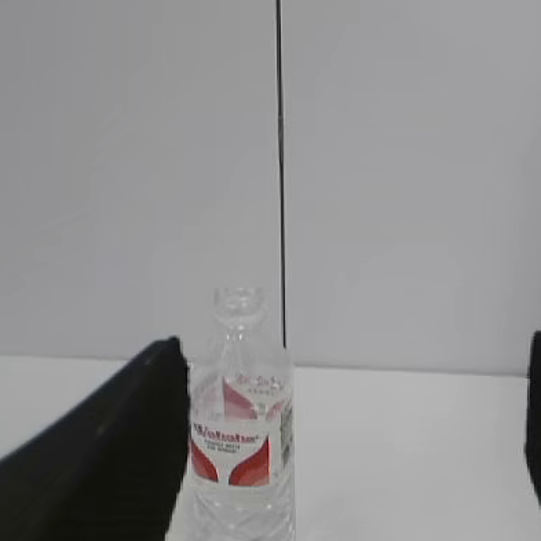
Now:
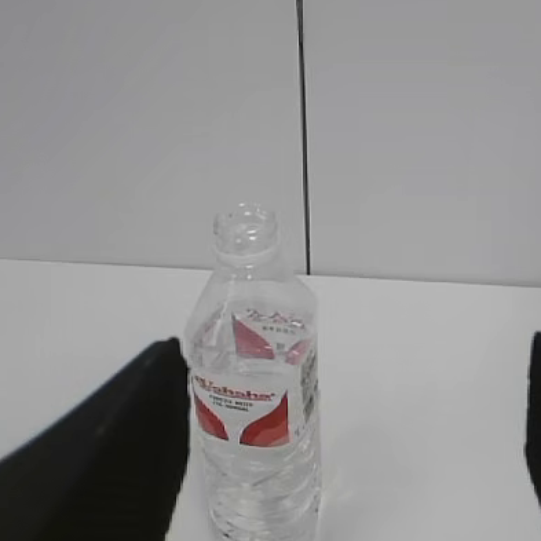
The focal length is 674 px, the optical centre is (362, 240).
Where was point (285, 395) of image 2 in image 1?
[267, 438]
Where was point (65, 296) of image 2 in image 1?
[63, 388]
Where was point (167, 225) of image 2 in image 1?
[158, 323]
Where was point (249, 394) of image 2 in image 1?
[238, 437]
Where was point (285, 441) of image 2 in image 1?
[266, 481]
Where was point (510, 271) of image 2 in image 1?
[464, 362]
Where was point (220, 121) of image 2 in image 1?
[211, 231]
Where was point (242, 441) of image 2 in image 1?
[231, 482]
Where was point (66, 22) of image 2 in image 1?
[85, 150]
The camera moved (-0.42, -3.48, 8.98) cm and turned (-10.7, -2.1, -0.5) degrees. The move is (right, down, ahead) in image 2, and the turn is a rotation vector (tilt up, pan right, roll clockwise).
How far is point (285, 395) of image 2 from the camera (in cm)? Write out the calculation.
In image 1: (267, 438)
Lens distortion: small
With the camera's turn undone = (267, 438) rotated by (10.7, 2.1, 0.5) degrees = (294, 306)
Disparity in y = 306 - 395 = -89 px
Pixels from centre = 306 - 240 = 66 px
Depth = (focal length · move down - pixels from centre · move ahead) / disparity = (674 · (-3.48) - 66 · 8.98) / (-89) = (-2345.52 - 592.68) / (-89) = -2938.2 / (-89) = 33.0 cm
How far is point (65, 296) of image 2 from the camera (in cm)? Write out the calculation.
In image 1: (63, 388)
Lens distortion: small
With the camera's turn undone = (63, 388) rotated by (10.7, 2.1, 0.5) degrees = (98, 256)
Disparity in y = 256 - 296 = -40 px
Pixels from centre = 256 - 240 = 16 px
Depth = (focal length · move down - pixels from centre · move ahead) / disparity = (674 · (-3.48) - 16 · 8.98) / (-40) = (-2345.52 - 143.68) / (-40) = -2489.2 / (-40) = 62.2 cm
